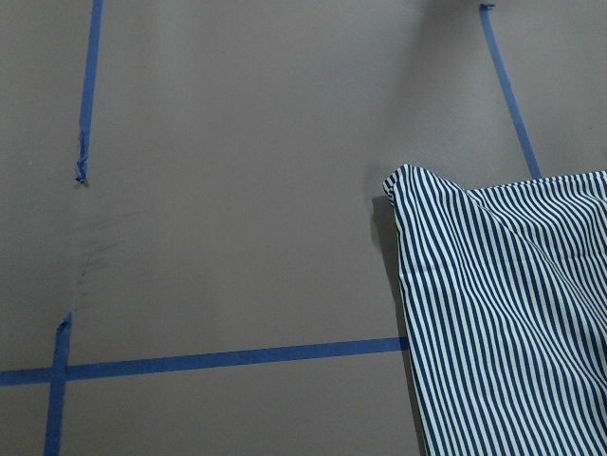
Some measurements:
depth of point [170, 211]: 35.9 cm.
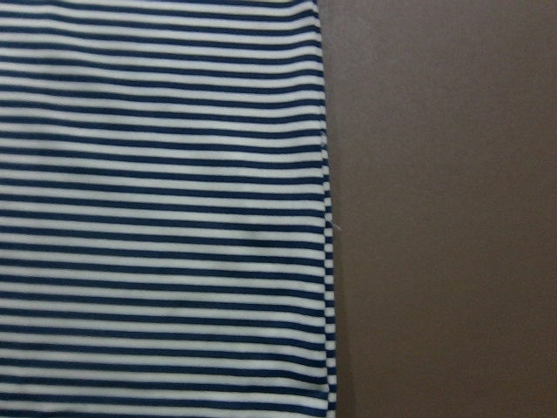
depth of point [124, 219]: 16.8 cm.
